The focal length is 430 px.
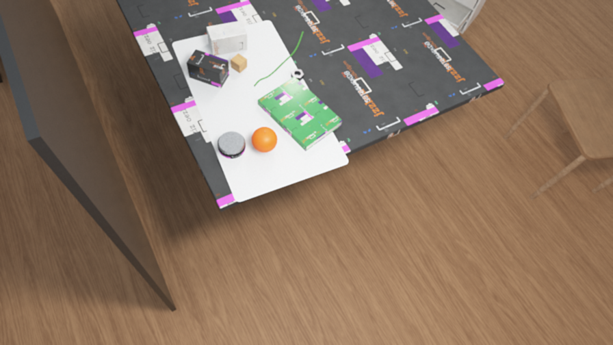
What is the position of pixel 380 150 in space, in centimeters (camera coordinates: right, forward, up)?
(39.9, 233.5, 12.1)

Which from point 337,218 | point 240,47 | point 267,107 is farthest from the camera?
point 337,218

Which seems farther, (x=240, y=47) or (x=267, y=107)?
(x=240, y=47)

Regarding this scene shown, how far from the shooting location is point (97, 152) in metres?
1.429

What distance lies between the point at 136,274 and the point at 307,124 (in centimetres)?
107.9

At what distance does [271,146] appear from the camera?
1313 mm

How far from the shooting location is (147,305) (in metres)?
1.830

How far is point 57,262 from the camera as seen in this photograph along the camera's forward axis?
187.9cm

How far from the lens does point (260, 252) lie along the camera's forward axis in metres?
1.991

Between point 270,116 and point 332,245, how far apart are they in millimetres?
850

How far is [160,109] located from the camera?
232.1cm

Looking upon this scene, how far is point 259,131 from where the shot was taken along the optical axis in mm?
1308

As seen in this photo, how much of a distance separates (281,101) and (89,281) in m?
1.182

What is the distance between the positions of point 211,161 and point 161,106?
1167 millimetres

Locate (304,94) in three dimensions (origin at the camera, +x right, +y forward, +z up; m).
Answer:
(-0.006, 1.456, 0.265)

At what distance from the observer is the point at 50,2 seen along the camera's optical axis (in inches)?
95.83

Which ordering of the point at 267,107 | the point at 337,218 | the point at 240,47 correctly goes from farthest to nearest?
the point at 337,218, the point at 240,47, the point at 267,107

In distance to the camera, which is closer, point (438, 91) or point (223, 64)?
point (223, 64)

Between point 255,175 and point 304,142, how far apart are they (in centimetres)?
18.8

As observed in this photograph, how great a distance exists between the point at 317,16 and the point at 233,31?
0.369 m

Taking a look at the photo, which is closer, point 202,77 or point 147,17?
point 202,77

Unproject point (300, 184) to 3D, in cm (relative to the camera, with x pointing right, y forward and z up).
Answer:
(-3.3, 218.5, -6.1)

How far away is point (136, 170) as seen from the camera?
2.130 metres
